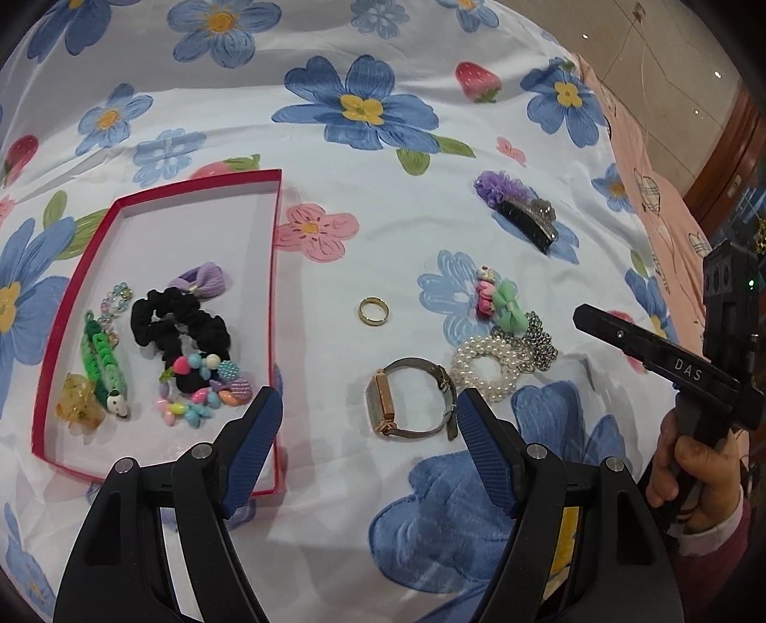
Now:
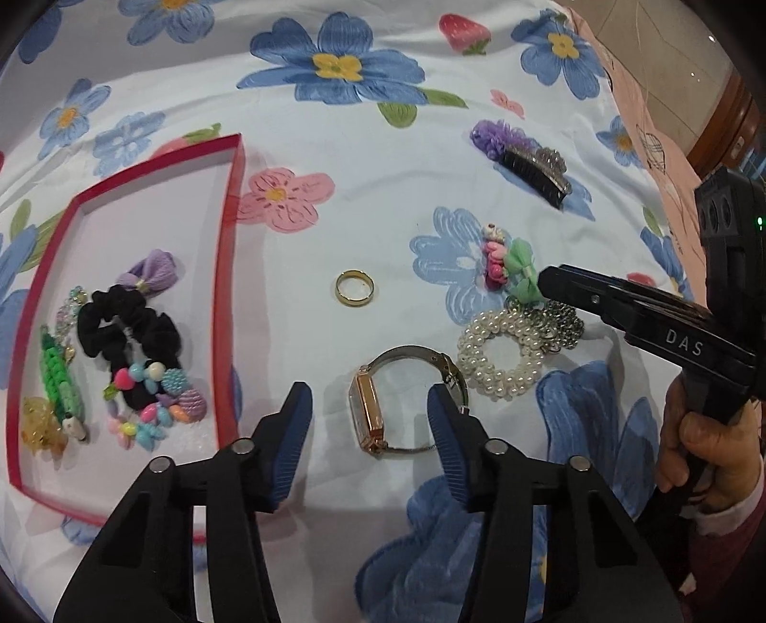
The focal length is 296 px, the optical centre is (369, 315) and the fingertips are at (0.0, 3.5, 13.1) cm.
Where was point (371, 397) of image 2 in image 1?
[386, 392]
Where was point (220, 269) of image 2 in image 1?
[272, 285]
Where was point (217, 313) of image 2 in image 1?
[271, 320]
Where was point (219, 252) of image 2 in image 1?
[271, 272]
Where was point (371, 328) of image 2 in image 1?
[385, 343]
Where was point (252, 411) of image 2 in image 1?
[290, 400]
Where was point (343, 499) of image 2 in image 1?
[358, 470]
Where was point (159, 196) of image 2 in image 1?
[203, 214]
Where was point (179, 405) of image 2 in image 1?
[229, 390]
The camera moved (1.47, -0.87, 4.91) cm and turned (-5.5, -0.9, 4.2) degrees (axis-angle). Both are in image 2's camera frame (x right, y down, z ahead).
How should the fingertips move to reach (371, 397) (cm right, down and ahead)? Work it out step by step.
In image 1: (386, 392)
Lens distortion: small
Without the rotation = (386, 392) rotated by (5.5, 0.9, -4.2) degrees = (395, 361)
Shift in y = 361 - 397 = -36 px
Pixels from centre = 361 - 315 = 46 px
Depth = (focal length * move down - pixels from centre * move ahead) / shift = (296 * (-0.87) - 46 * 4.91) / (-36) = (-257.52 - 225.86) / (-36) = -483.38 / (-36) = 13.4 cm
Right of the camera = (x - centre x) * depth / focal length = (371 - 369) * 13.4 / 296 = 0.1 cm
Down from the camera = (y - centre y) * depth / focal length = (397 - 315) * 13.4 / 296 = 3.7 cm
From the fingertips = (right, down, depth) - fingertips = (0.1, 3.7, 13.4) - (0.0, 3.5, 13.1) = (0.1, 0.2, 0.3) cm
Would closing now pinch that exact spot? yes
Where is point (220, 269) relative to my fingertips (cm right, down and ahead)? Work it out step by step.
In image 1: (272, 285)
Lens distortion: too large to triangulate
Depth by eye ~ 14.4 cm
Right of the camera ~ -8.0 cm
Down from the camera ~ -2.5 cm
From the fingertips = (right, down, depth) - fingertips = (-8.0, -2.5, 14.4) - (0.0, 3.5, 13.1) = (-8.0, -6.0, 1.3) cm
Would closing now pinch that exact spot? no
